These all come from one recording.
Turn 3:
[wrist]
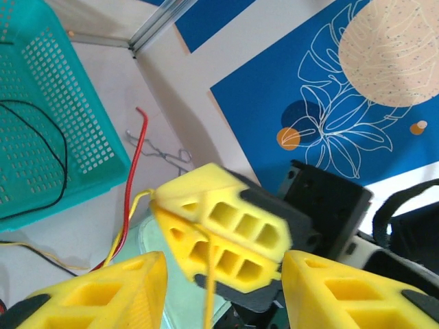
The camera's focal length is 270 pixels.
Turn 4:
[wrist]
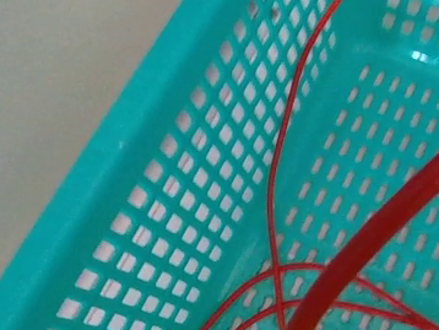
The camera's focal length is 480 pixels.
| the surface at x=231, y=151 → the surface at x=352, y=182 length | 7 centimetres |
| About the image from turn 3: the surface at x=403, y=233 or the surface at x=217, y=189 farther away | the surface at x=403, y=233 |
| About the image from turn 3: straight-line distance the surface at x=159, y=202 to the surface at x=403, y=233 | 16 centimetres |
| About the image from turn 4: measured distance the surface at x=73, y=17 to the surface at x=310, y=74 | 12 centimetres |
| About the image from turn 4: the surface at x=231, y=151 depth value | 21 centimetres |
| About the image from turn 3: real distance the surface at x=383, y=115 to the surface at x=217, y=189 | 63 centimetres |
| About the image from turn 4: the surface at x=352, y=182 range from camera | 24 centimetres |
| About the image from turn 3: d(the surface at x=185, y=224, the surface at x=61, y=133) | 46 centimetres |
